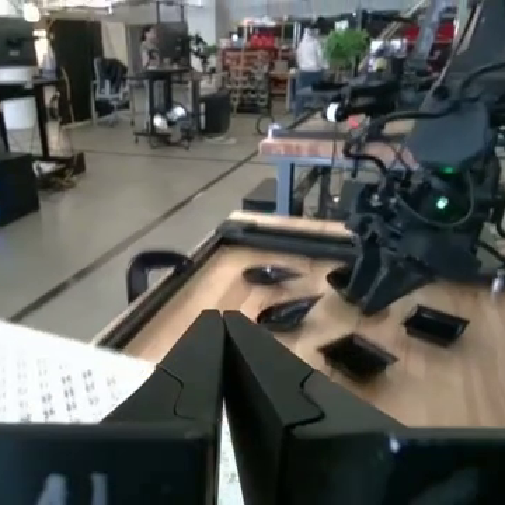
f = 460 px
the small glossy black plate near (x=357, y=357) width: 0.059 m
